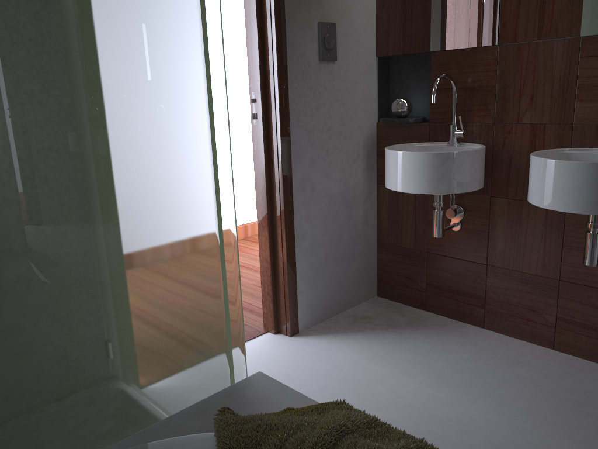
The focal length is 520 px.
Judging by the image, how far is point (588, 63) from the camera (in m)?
1.91

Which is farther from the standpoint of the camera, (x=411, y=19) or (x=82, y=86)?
(x=411, y=19)

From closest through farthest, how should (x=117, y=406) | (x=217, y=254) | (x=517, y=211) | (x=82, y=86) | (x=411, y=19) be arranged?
(x=82, y=86) < (x=117, y=406) < (x=217, y=254) < (x=517, y=211) < (x=411, y=19)

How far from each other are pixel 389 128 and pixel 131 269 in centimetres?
187

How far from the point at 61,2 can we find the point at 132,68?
0.15 meters

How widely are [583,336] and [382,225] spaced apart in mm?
1062

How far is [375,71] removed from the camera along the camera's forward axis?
259 centimetres

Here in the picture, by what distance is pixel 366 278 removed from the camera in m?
2.79

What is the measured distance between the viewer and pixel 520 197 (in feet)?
7.20

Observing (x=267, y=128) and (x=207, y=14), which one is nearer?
(x=207, y=14)

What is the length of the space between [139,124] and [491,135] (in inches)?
67.0

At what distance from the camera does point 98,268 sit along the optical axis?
962mm

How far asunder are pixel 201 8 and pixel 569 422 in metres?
1.71

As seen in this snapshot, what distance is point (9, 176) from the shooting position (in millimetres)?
834

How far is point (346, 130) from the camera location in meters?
2.51

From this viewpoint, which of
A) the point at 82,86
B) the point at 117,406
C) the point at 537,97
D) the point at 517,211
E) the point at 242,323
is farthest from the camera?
the point at 517,211

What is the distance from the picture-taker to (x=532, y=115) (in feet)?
6.87

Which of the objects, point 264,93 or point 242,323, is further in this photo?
point 264,93

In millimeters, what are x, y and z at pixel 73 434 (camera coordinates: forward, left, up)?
(976, 424, -396)

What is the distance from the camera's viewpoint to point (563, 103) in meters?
2.00

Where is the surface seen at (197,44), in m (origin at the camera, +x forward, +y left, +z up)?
(1.04, 0.20, 0.36)

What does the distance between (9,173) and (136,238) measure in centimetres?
25

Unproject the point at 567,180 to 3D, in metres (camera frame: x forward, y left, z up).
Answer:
(1.65, -0.86, 0.14)
